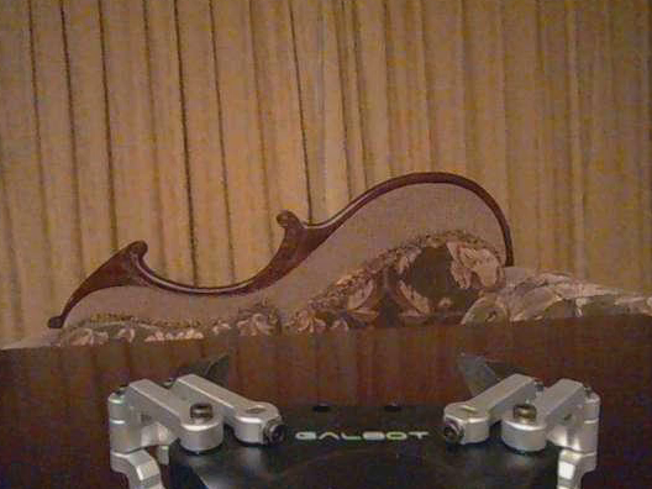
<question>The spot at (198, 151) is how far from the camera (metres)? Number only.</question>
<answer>2.27</answer>
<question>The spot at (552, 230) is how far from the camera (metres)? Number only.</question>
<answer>2.33</answer>
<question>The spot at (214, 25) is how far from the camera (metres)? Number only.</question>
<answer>2.23</answer>
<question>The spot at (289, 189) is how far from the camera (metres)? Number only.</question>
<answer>2.26</answer>
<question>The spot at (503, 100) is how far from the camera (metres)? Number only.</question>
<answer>2.28</answer>
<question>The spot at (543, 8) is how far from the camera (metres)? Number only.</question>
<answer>2.26</answer>
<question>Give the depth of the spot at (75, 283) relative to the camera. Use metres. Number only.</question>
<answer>2.31</answer>
